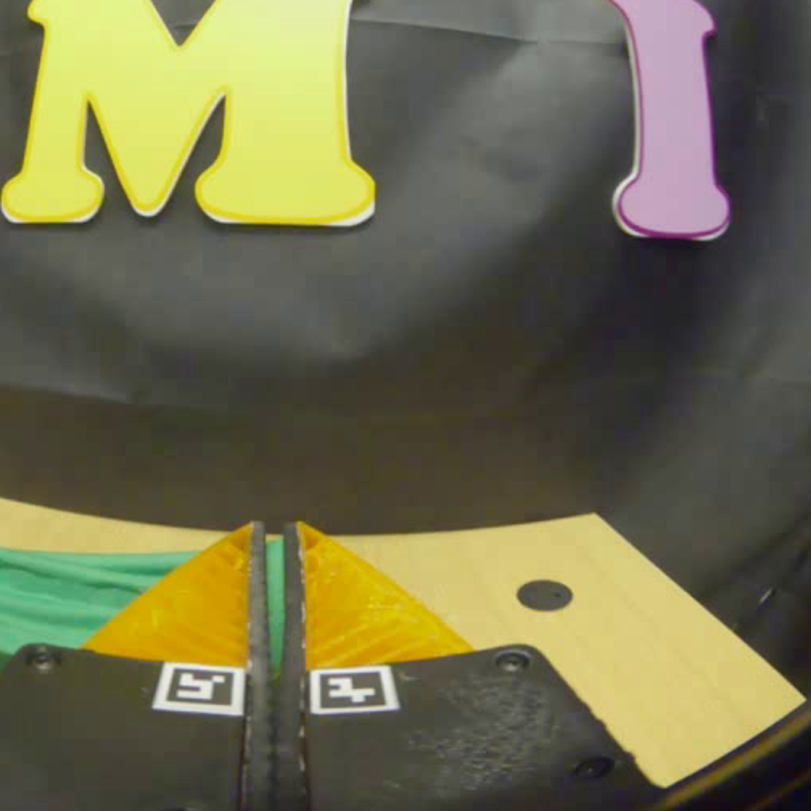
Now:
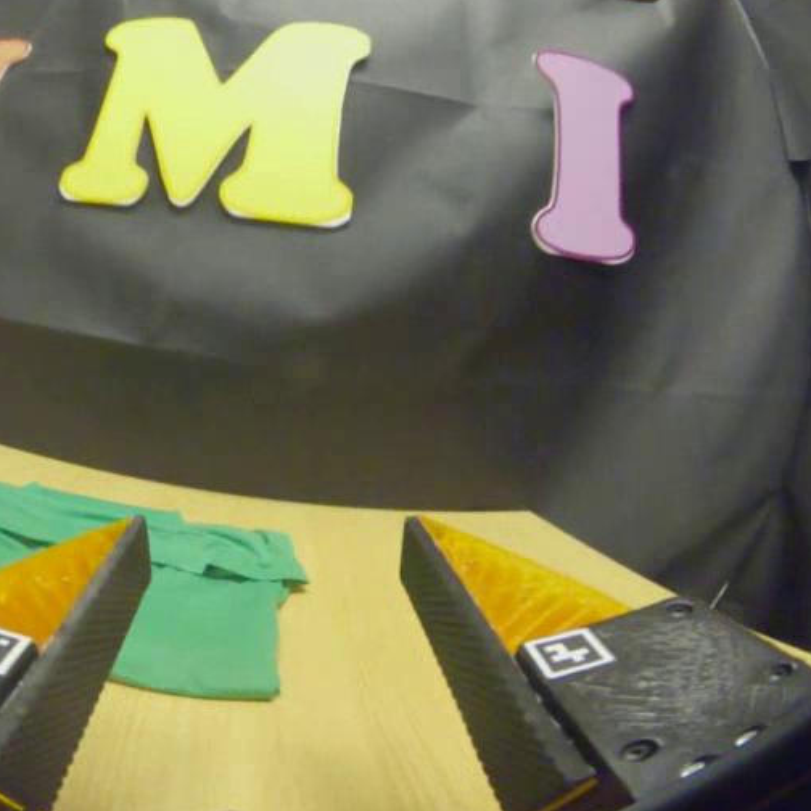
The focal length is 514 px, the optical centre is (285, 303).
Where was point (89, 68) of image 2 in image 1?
[15, 49]
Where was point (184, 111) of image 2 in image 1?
[135, 87]
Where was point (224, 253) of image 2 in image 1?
[213, 274]
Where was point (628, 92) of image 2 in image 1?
[708, 21]
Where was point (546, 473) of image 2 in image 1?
[621, 474]
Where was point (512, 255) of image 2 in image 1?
[589, 243]
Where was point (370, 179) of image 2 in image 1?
[394, 155]
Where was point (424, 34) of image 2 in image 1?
out of view
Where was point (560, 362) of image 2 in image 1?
[641, 370]
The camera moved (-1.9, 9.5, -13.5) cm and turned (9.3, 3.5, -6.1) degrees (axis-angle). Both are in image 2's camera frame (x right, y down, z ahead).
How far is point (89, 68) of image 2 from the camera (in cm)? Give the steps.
Match in image 1: (15, 49)
Lens distortion: too large to triangulate
Estimated depth: about 59.4 cm
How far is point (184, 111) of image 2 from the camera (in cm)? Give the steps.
Match in image 1: (135, 87)
Lens distortion: too large to triangulate
Estimated depth: about 57.3 cm
